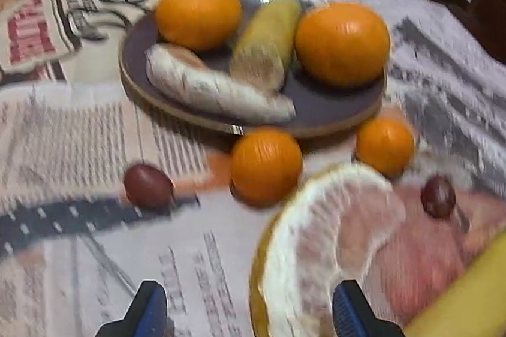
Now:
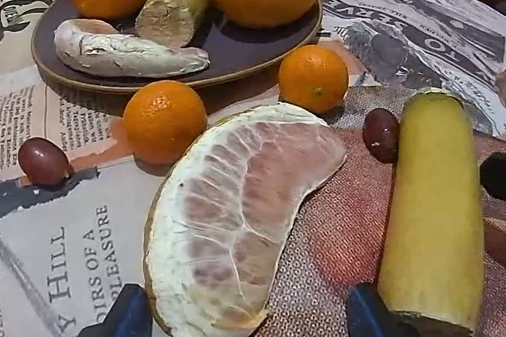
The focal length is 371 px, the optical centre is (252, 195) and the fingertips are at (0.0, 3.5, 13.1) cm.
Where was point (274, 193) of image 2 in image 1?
[357, 244]
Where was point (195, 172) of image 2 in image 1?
[302, 221]
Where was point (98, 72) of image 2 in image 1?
[198, 107]
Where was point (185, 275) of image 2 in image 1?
[295, 305]
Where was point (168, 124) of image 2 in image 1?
[277, 171]
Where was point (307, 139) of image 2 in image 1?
[380, 201]
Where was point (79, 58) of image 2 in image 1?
[181, 91]
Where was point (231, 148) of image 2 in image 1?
[328, 204]
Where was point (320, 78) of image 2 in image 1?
[394, 147]
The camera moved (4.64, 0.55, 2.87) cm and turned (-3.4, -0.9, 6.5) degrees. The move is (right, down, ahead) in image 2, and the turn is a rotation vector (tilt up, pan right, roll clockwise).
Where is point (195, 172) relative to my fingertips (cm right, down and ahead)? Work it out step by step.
Match in image 1: (302, 221)
Lens distortion: small
Without the rotation = (302, 221) rotated by (3.4, 0.9, -6.5) degrees = (309, 193)
Disparity in x = 309 − 195 = 114 px
Pixels from centre = 309 − 252 = 57 px
Depth = (focal length × move right − pixels from centre × move ahead) ÷ disparity = (371 × 4.64 − 57 × 2.87) ÷ 114 = (1721.44 − 163.59) ÷ 114 = 1557.85 ÷ 114 = 13.7 cm
Right of the camera = (x − centre x) × depth ÷ focal length = (195 − 252) × 13.7 ÷ 371 = -2.1 cm
Down from the camera = (y − centre y) × depth ÷ focal length = (172 − 195) × 13.7 ÷ 371 = -0.8 cm
From the fingertips = (right, down, depth) − fingertips = (-2.1, -0.8, 13.7) − (0.0, 3.5, 13.1) = (-2.1, -4.3, 0.6) cm
Between the fingers? no
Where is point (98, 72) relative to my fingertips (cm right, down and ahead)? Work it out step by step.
Match in image 1: (198, 107)
Lens distortion: too large to triangulate
Estimated depth ≈ 17.7 cm
Right of the camera ≈ -8.2 cm
Down from the camera ≈ -6.5 cm
From the fingertips = (right, down, depth) − fingertips = (-8.2, -6.5, 17.7) − (0.0, 3.5, 13.1) = (-8.2, -10.0, 4.6) cm
Between the fingers? no
